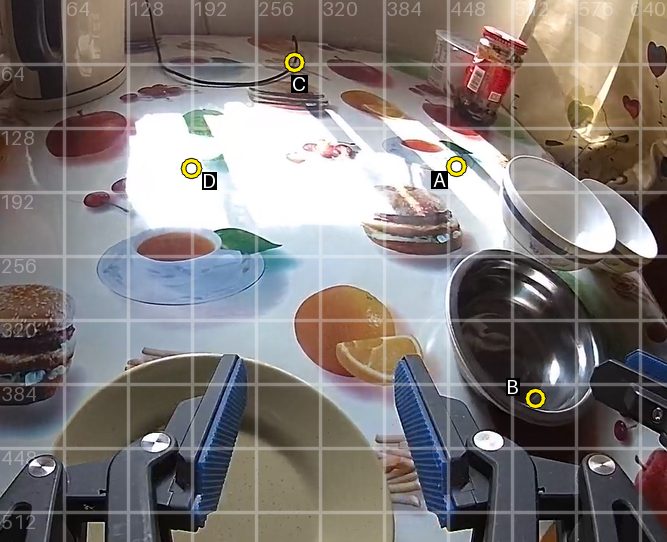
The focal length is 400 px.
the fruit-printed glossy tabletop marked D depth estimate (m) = 0.306
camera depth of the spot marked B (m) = 0.237
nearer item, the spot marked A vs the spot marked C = spot marked A
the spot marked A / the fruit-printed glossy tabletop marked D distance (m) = 0.273
